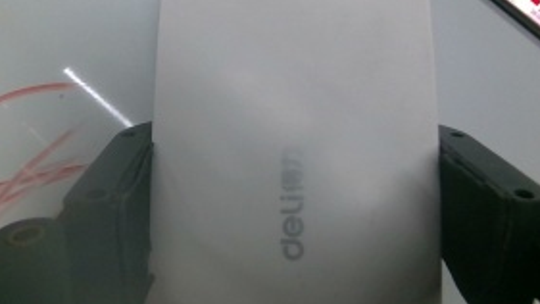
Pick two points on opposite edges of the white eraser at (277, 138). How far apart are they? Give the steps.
Actual size ≈ 5.8 cm
Opposite edges: (154, 138), (437, 138)
Size in pixels = 437 - 154 = 283 px
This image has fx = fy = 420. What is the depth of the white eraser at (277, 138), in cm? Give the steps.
Depth = focal length × actual size / size in pixels = 420 × 5.8 / 283 = 8.6 cm
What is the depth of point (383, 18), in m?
0.090
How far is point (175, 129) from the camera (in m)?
0.087
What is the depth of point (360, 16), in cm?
9.0
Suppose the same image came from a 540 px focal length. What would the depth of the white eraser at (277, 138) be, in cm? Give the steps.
Depth = focal length × actual size / size in pixels = 540 × 5.8 / 283 = 11.1 cm
